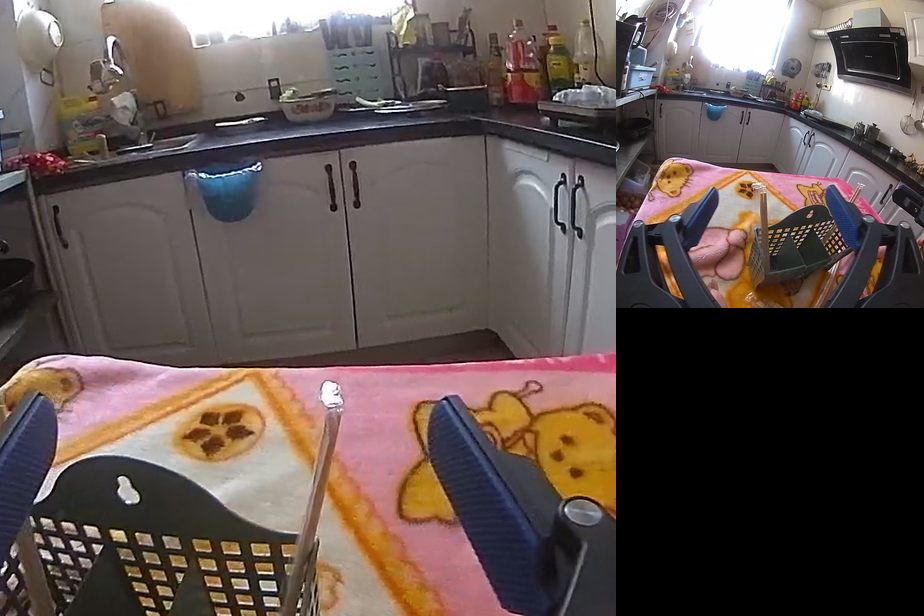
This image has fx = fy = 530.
At what distance from the camera does the spot at [140, 92] appear, in metres? Answer in JSON.
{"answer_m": 1.70}
From this vantage point, how far off is the spot at [135, 233], in metres? Answer in JSON.
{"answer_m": 1.38}
which one closer to camera, the spot at [253, 77] or the spot at [520, 41]? Answer in JSON.
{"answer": "spot at [520, 41]"}
quick check: the spot at [368, 368] or the spot at [326, 61] closer to cam? Answer in JSON.
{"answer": "spot at [368, 368]"}
Judge whether the spot at [110, 81] lies more than 3 m away from the camera. Answer in JSON.
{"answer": false}
How far is the spot at [368, 368] from the spot at [520, 41], in metres? Answer in JSON.
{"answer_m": 1.38}
